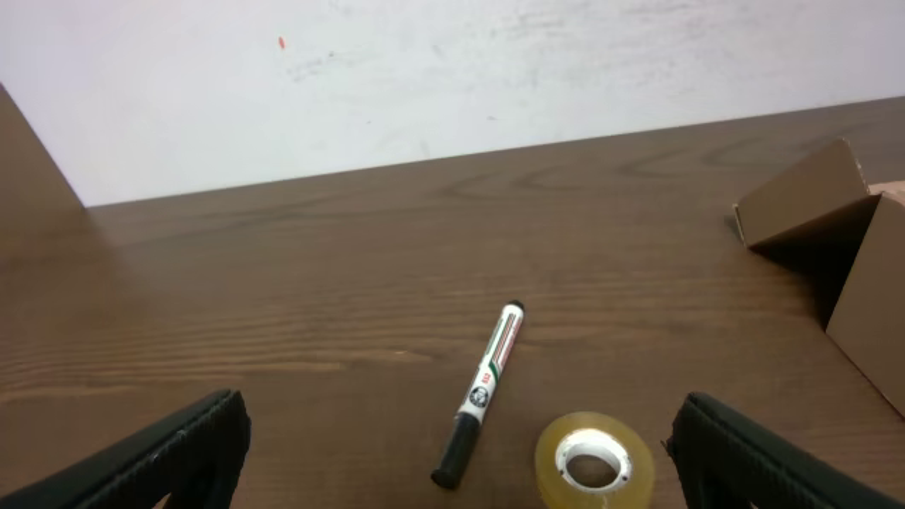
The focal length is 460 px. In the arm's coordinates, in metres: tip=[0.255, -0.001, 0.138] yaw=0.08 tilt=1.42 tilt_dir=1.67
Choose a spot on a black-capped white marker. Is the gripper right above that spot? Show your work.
Black-capped white marker: at (481, 393)
Going straight down, the gripper lands: below the image
Error right in the image ≈ -0.003 m
Error up in the image ≈ 0.117 m
Image right, in the arm's axes = (cos(yaw), sin(yaw)) = (cos(0.08), sin(0.08)) = (0.997, 0.080)
Image up, in the arm's axes = (-sin(yaw), cos(yaw)) = (-0.080, 0.997)
Move = error right · image right + error up · image up = -0.003 · (0.997, 0.080) + 0.117 · (-0.080, 0.997) = (-0.012, 0.116) m
Target = tip + move = (0.255, -0.001) + (-0.012, 0.116) = (0.243, 0.115) m
Length of the move = √((-0.012)² + 0.116²) = 0.117 m
Lined up (within 0.02 m)? 0.117 ≥ 0.02, so no
